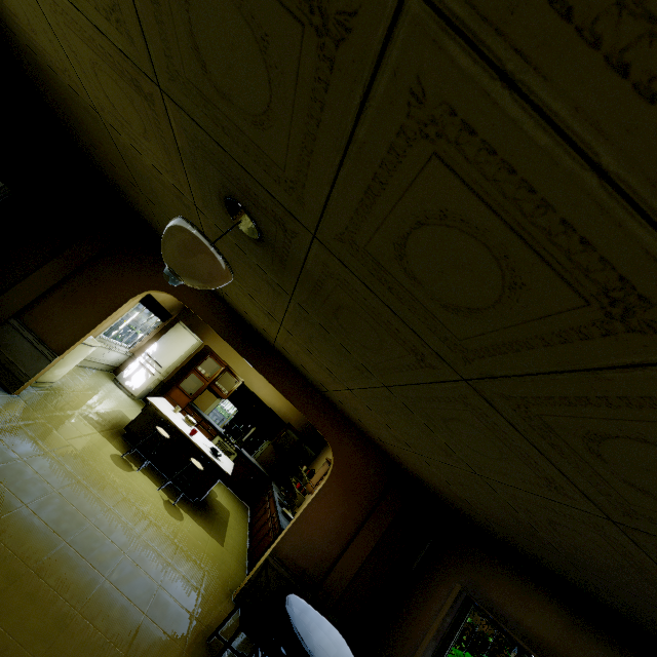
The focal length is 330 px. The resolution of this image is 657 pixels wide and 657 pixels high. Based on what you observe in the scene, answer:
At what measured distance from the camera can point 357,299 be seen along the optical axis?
1744 mm

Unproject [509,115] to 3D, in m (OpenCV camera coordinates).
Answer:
(0.36, -0.42, 0.65)

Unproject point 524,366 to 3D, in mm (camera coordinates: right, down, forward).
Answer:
(715, 141, 1201)

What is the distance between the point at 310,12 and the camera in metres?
0.78

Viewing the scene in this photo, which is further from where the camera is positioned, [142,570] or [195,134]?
[142,570]

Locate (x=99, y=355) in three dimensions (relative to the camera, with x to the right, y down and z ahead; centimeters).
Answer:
(-542, 64, 776)

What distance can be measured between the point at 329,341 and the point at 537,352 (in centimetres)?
174

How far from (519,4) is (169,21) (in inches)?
47.1

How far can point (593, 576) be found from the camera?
7.98 ft

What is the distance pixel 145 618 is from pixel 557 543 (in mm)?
3617

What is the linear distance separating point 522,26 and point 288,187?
993 mm

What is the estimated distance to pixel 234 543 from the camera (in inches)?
235

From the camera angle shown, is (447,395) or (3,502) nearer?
(447,395)

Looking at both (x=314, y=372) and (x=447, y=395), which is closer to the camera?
(x=447, y=395)

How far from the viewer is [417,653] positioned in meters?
3.94

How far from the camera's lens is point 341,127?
971 mm

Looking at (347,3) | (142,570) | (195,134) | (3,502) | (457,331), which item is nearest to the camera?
(347,3)

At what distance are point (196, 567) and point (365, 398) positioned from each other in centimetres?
346

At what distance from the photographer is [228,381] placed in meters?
9.55

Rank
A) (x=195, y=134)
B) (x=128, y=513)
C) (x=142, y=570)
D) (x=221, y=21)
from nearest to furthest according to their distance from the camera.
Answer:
(x=221, y=21) < (x=195, y=134) < (x=142, y=570) < (x=128, y=513)

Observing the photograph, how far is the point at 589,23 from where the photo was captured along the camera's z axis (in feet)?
1.62

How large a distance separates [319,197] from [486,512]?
3.52m

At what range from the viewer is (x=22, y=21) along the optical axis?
2154mm
